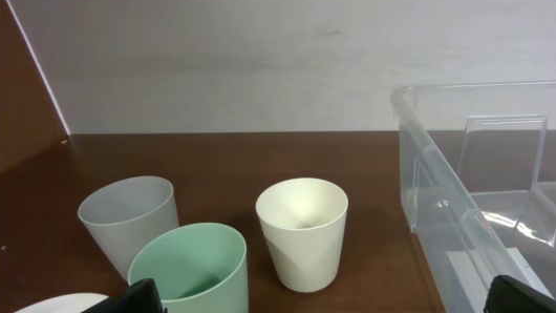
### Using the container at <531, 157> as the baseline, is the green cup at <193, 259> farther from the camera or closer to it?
closer

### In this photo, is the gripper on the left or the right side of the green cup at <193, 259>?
right

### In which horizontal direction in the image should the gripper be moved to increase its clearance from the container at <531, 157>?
left

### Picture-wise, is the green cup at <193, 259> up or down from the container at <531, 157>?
down

